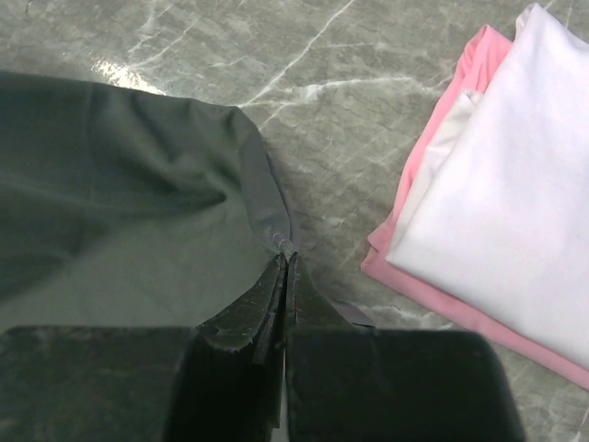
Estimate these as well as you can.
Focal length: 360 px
> What distance is there between the spot at pixel [96, 144] and the spot at pixel [153, 113]?
A) 1.6 cm
B) 4.9 cm
C) 2.3 cm
D) 3.4 cm
B)
> depth of the spot at pixel [394, 249]
A) 10.9 cm
B) 24.0 cm
B)
> How much distance separates the camera from the spot at pixel [481, 201]?
A) 7.2 cm
B) 13.1 cm
C) 23.7 cm
D) 42.9 cm
C)
> Work out how far the spot at pixel [214, 179] is from the camera's viewpoint.
A) 15.0 cm
B) 27.4 cm
B)
